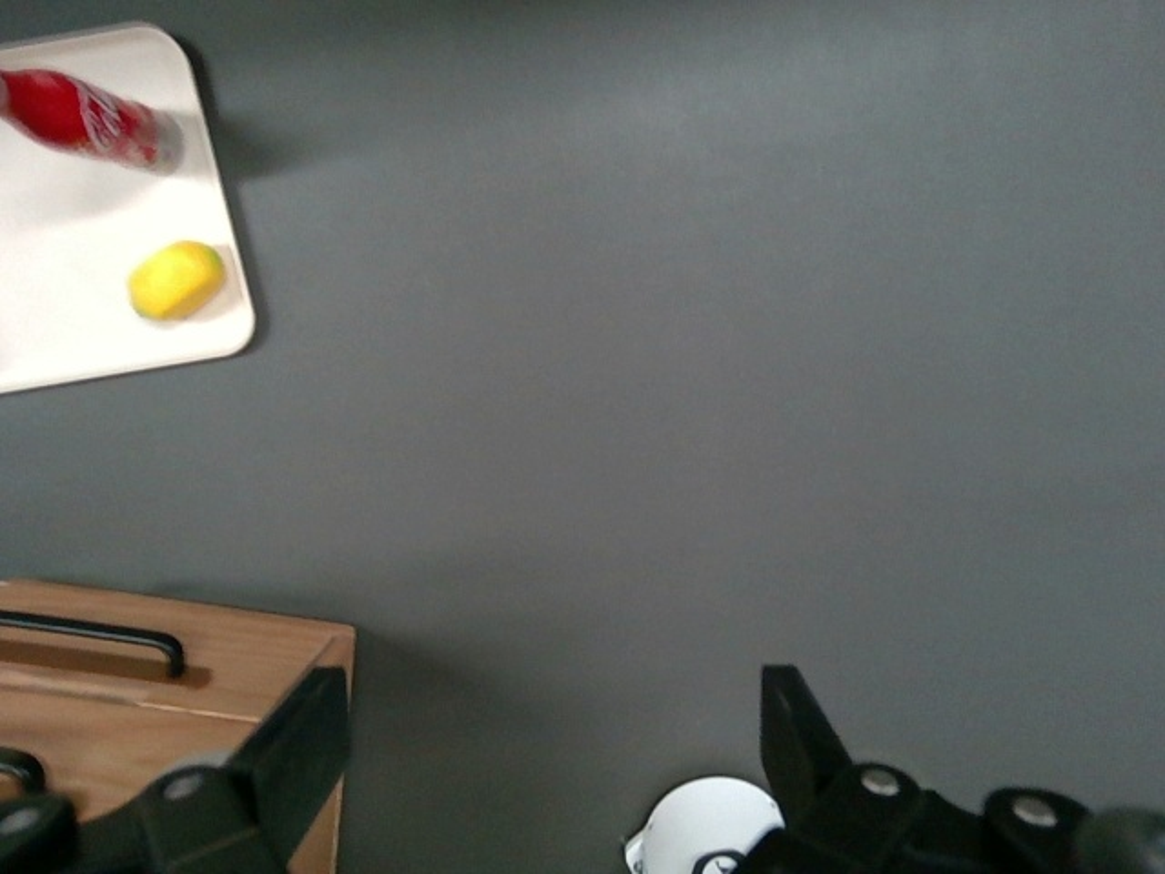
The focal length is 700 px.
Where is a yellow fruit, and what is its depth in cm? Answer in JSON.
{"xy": [175, 279], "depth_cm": 55.8}
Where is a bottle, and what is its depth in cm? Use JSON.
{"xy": [82, 113], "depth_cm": 46.4}
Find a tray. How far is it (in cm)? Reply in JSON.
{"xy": [71, 221], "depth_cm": 58.4}
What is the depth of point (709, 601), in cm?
66.9
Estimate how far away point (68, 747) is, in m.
0.456
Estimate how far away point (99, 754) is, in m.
0.453
